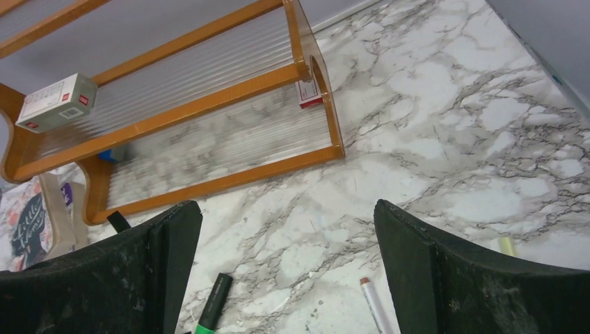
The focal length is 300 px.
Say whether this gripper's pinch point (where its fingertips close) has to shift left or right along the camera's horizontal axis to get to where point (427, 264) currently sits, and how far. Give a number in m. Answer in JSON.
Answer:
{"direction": "right", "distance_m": 0.043}

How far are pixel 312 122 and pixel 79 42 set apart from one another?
1.193 feet

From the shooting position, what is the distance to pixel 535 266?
0.070 metres

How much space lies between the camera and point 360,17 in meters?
0.533

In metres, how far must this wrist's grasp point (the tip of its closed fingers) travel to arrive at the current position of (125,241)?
0.074

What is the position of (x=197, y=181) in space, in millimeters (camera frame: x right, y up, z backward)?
(-174, -22, -531)

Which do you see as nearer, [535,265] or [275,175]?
[535,265]

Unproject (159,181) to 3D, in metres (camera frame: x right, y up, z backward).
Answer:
(-0.257, -0.025, -0.563)

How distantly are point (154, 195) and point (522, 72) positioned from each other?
61.3 centimetres

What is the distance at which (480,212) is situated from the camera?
0.359 m

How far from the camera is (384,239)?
0.131 m

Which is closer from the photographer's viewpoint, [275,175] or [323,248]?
[323,248]

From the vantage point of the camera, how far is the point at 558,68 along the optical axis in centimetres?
39.0

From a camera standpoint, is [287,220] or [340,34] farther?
[340,34]

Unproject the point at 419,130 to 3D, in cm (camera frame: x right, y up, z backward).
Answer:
(17.2, 5.4, -42.1)

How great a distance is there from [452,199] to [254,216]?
0.909ft

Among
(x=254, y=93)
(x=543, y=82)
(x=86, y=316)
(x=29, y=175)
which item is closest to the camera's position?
(x=86, y=316)

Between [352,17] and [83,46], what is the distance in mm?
436

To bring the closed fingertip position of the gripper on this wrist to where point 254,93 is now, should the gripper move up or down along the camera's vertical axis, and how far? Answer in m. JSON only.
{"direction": "up", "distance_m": 0.106}

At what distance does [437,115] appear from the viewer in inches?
16.51

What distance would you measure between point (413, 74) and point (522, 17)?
16.4 cm

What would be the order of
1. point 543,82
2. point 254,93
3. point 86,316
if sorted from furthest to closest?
point 543,82 → point 254,93 → point 86,316

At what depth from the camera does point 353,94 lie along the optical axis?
1.576 ft

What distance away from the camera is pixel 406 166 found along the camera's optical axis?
0.410m

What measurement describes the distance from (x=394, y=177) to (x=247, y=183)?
22.9 cm

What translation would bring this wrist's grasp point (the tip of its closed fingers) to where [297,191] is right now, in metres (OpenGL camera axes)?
(0.006, -0.016, -0.306)

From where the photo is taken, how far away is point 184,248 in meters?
0.129
